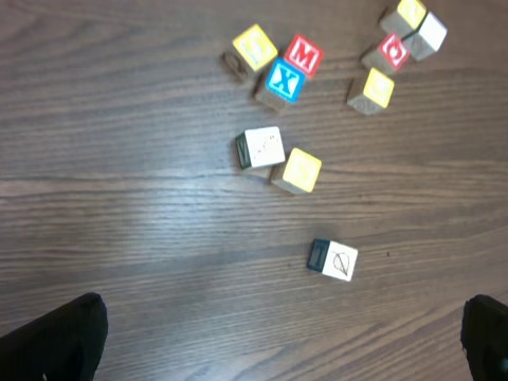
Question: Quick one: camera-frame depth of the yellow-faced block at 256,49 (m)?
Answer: Its depth is about 0.286 meters.

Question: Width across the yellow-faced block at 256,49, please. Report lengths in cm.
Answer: The yellow-faced block at 256,49: about 2.7 centimeters.

